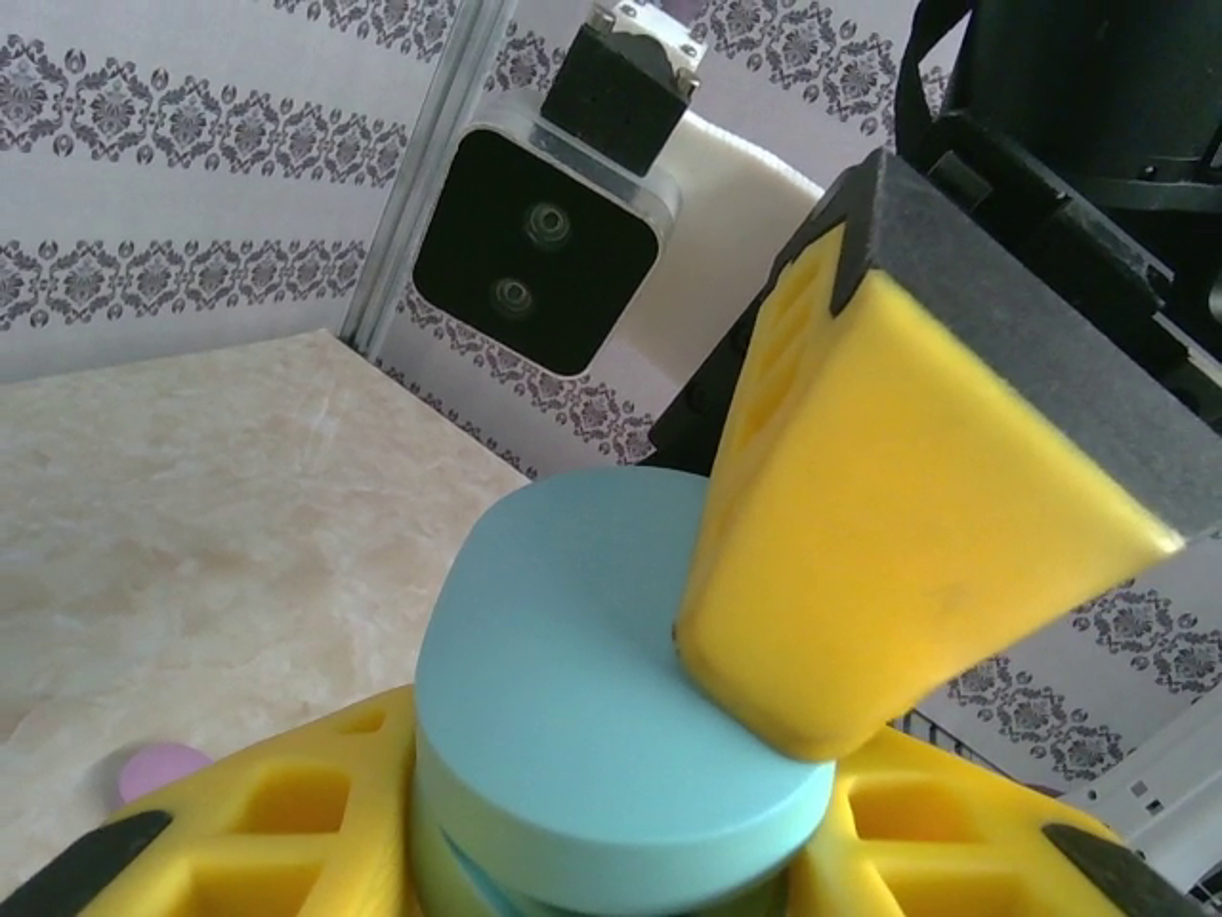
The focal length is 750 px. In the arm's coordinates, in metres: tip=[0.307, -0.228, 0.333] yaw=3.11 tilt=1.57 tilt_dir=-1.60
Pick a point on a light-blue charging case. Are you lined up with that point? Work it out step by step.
Light-blue charging case: pixel (592, 688)
Going straight down, the gripper lands at: (604, 738)
Offset right in the picture ≈ -0.011 m
Offset up in the picture ≈ -0.016 m, ignoring height (the point only appears above the landing spot because of the viewpoint)
Picture right, in the arm's axes = (cos(yaw), sin(yaw)) = (cos(3.11), sin(3.11)) = (-1.000, 0.032)
Picture up, in the arm's axes = (-sin(yaw), cos(yaw)) = (-0.032, -1.000)
Move = offset right · picture right + offset up · picture up = -0.011 · (-1.000, 0.032) + (-0.016) · (-0.032, -1.000) = (0.012, 0.016) m
New position = tip + move = (0.307, -0.228) + (0.012, 0.016) = (0.319, -0.212) m
Distance to move = √(0.012² + 0.016²) = 0.02000 m
Lined up (within 0.02 m)? 0.02000 ≥ 0.02, so no
